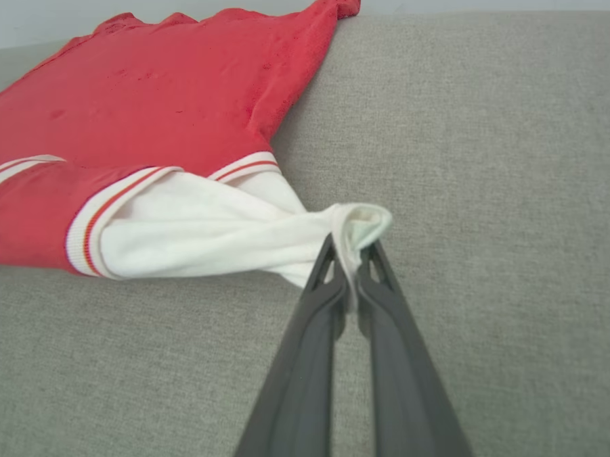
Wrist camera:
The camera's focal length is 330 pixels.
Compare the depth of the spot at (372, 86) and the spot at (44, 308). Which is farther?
the spot at (372, 86)
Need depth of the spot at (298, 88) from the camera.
~24.2 centimetres
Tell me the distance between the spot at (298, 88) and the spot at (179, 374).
~19.6 centimetres
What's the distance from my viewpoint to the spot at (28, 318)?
~20.2 centimetres
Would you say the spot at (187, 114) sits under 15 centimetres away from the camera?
no
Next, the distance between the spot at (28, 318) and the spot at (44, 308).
~1.0 centimetres
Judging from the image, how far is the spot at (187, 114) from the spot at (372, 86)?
~13.6 centimetres
